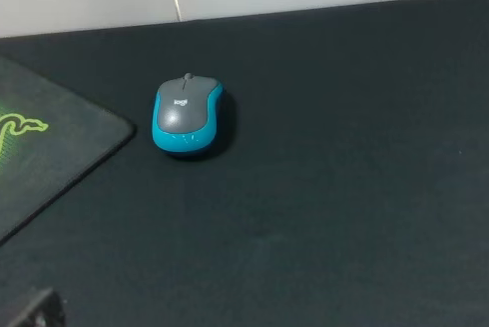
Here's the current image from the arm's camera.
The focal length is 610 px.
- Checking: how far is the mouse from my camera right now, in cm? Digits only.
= 50.2
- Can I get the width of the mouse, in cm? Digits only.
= 5.5
